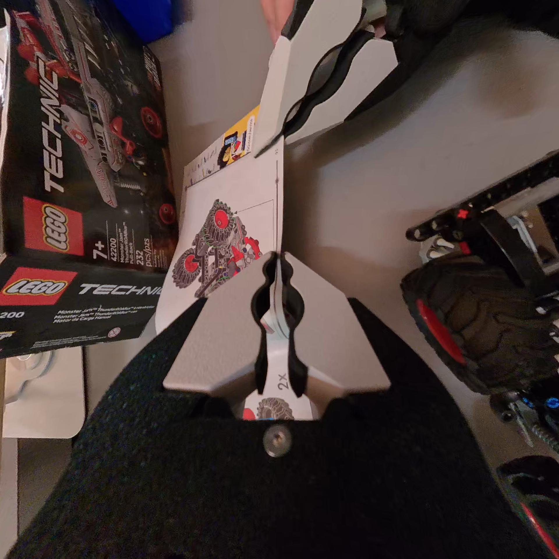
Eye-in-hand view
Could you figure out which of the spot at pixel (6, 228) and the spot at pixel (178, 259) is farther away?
The spot at pixel (178, 259).
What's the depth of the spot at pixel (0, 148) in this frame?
12.4 cm.
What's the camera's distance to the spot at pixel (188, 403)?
6.0 cm.
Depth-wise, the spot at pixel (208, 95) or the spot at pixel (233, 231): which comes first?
The spot at pixel (233, 231).
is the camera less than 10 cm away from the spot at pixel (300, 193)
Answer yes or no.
No.
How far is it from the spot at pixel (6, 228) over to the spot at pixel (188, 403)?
14.6 cm.
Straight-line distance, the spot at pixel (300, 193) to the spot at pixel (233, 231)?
8.5 cm.
